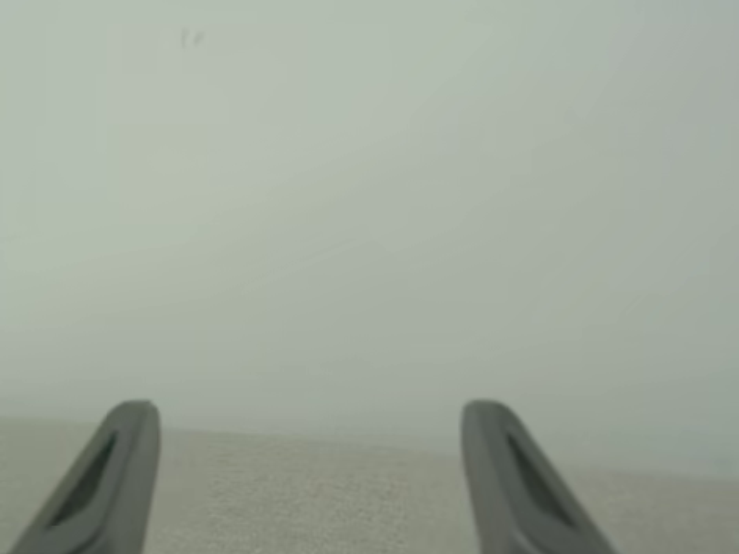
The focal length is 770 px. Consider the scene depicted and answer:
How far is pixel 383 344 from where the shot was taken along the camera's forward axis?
644mm

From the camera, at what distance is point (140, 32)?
62.4 centimetres

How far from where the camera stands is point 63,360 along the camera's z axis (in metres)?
0.748

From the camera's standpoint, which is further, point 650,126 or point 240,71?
point 240,71

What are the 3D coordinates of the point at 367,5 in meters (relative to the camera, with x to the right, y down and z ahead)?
(-0.002, -0.190, 0.572)

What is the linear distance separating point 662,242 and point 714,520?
0.792ft

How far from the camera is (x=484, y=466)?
0.320 feet

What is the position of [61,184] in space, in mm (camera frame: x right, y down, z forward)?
(-277, -84, 686)

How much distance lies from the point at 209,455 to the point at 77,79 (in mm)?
364

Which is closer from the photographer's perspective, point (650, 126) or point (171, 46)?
point (650, 126)

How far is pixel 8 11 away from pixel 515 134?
43.1 cm

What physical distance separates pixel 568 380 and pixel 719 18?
0.872 feet

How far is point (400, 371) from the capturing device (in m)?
0.646

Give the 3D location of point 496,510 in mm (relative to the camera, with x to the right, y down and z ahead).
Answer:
(15, 28, 90)

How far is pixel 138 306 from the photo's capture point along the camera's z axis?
2.299 feet

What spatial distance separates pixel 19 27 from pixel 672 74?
1.673 feet

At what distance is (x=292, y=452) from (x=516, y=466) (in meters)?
0.388

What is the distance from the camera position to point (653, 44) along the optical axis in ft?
1.749

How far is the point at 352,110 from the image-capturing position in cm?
59.5

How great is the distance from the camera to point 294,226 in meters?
0.635
